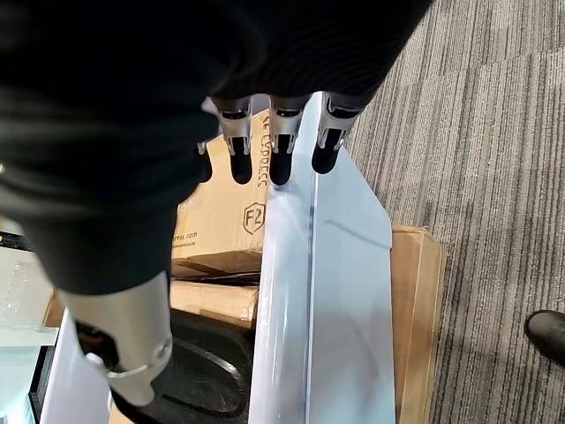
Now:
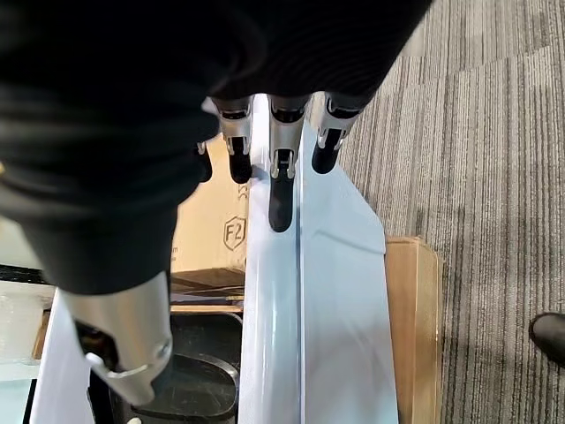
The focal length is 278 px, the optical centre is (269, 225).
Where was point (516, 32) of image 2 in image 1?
[542, 27]
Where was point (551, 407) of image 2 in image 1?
[538, 399]
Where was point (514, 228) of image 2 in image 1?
[520, 226]
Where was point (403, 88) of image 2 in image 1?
[422, 79]
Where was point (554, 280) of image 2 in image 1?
[555, 279]
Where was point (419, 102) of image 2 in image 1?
[438, 95]
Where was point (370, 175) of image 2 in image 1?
[382, 165]
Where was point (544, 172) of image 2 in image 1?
[555, 172]
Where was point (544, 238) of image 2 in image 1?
[548, 238]
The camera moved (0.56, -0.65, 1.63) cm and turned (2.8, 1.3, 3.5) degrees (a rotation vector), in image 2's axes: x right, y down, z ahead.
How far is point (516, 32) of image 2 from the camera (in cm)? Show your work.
Same point in image 1: (542, 27)
Lens distortion: too large to triangulate
Depth ≈ 60.6 cm
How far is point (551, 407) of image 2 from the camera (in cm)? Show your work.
Same point in image 1: (538, 399)
Lens distortion: too large to triangulate
Depth ≈ 40.9 cm
